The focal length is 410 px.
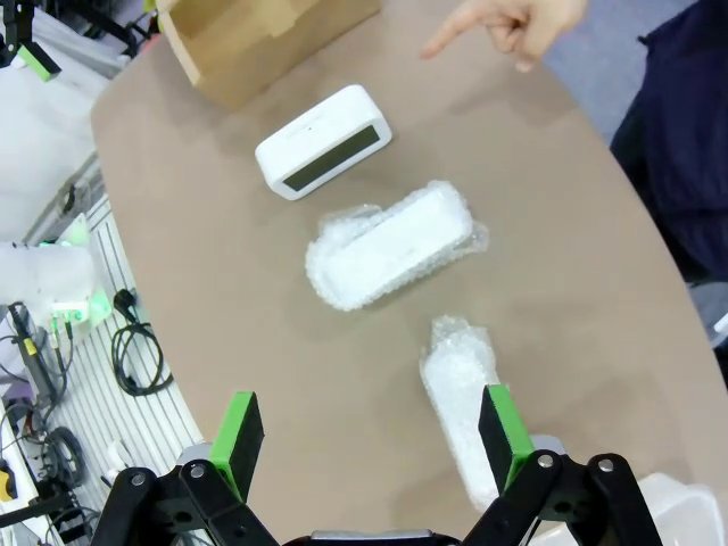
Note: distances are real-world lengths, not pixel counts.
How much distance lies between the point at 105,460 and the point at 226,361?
525mm

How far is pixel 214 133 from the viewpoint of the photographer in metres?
0.505

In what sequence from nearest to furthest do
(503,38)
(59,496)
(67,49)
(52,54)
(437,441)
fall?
(503,38), (437,441), (59,496), (52,54), (67,49)

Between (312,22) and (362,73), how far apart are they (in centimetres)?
8.8

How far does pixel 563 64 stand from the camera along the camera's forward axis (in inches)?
49.71

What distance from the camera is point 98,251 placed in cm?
72.2

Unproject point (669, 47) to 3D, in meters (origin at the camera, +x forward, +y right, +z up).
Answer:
(0.338, 0.363, 0.278)

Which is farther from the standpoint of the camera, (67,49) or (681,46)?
(67,49)

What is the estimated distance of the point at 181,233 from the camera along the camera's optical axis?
0.509 m

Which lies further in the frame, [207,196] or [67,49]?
[67,49]

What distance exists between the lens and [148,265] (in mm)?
521

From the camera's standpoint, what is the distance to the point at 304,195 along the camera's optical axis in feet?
1.522

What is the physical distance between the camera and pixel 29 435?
697mm

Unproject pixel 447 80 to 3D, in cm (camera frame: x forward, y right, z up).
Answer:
(43.2, 9.6, 23.0)

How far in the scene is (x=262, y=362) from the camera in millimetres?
471

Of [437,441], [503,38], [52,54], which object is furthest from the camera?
[52,54]

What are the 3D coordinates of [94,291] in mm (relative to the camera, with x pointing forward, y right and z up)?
(706, -533, -21)

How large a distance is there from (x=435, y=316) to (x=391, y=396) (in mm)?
97

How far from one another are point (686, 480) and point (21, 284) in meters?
1.016

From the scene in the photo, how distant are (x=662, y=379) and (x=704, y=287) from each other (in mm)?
1090

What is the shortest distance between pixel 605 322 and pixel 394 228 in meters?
0.242

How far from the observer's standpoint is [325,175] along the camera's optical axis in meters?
0.445
